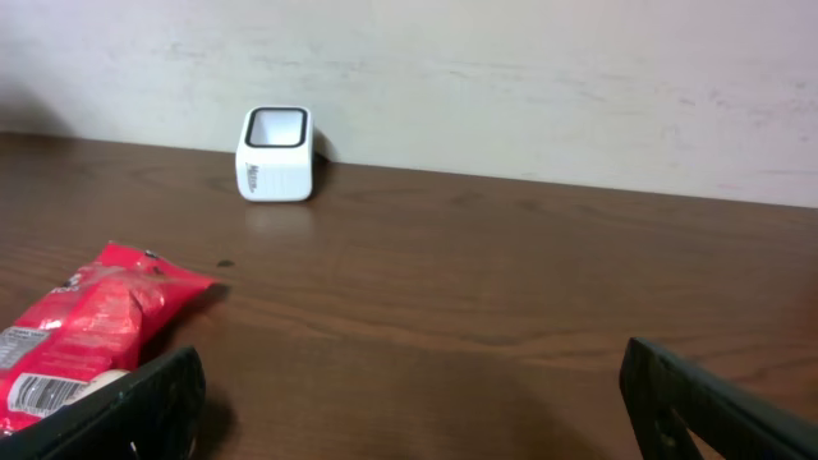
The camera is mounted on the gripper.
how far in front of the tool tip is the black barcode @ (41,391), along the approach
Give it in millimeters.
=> 101
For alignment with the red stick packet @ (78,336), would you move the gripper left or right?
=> left
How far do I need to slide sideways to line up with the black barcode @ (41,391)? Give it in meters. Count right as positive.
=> -0.208
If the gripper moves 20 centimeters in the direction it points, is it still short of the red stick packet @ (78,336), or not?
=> no
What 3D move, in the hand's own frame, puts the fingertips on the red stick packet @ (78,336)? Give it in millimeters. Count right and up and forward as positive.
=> -211, -102, 138
